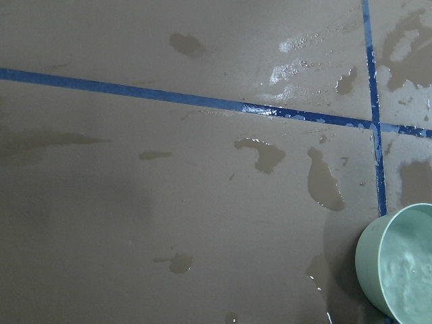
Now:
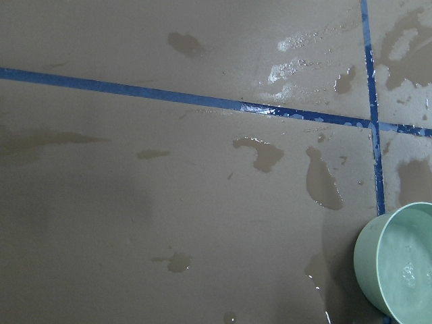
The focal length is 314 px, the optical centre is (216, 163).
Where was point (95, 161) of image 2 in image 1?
[97, 162]
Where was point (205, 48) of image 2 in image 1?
[207, 49]
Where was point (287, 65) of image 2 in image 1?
[288, 66]
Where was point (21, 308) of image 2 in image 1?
[23, 308]
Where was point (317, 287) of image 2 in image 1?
[318, 288]
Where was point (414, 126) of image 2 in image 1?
[416, 127]
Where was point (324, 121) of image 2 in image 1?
[325, 122]
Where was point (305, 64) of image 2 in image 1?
[306, 65]
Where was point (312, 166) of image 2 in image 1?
[314, 167]
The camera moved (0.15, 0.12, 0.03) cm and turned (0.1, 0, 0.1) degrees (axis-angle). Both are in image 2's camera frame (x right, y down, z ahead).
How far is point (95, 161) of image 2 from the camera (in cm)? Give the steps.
In image 1: (97, 162)
Lens distortion: small
Corrected for the turn = (97, 162) rotated by (-0.1, 0, -0.1) degrees = (97, 163)
Shift in x = 97 − 95 = 2 px, too small to triangulate
Depth ≈ 26.6 cm
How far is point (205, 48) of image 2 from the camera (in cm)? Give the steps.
In image 1: (207, 49)
Lens distortion: small
Corrected for the turn = (207, 49) rotated by (-0.1, 0, -0.1) degrees = (207, 50)
Shift in x = 207 − 205 = 2 px, too small to triangulate
Depth ≈ 31.4 cm
